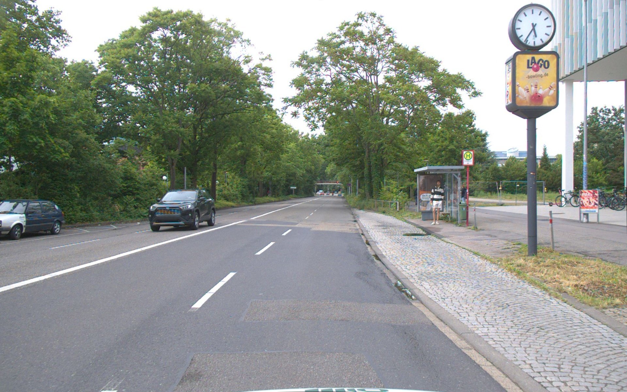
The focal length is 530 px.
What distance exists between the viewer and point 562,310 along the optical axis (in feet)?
22.7

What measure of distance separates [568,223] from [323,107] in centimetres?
3539

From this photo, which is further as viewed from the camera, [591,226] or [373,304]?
[591,226]

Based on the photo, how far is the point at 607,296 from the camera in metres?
7.52

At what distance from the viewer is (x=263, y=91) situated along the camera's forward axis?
44.0 m

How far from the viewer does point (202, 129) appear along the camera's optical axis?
4463 cm

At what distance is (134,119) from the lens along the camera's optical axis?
46767 millimetres

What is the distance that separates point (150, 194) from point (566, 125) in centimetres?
2763

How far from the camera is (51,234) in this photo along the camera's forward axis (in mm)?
22049

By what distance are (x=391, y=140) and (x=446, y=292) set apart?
127ft

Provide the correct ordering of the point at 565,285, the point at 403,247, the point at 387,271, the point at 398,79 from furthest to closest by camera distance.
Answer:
the point at 398,79
the point at 403,247
the point at 387,271
the point at 565,285

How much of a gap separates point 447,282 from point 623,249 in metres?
6.03

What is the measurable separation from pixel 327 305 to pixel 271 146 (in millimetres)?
65307

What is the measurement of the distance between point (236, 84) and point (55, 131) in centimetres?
1724

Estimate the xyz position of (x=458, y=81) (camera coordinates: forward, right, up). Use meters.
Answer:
(42.12, 11.16, 8.50)

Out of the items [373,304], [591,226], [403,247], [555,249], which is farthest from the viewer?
[591,226]

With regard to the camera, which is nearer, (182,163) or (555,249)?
(555,249)

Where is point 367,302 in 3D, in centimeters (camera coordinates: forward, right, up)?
(766, 72, -151)

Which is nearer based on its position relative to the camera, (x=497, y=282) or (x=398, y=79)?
(x=497, y=282)

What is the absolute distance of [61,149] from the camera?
23.9m

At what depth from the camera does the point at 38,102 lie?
2504 cm

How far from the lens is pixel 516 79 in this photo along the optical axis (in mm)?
11475

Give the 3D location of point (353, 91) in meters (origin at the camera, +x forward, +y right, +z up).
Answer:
(49.03, 3.26, 8.97)
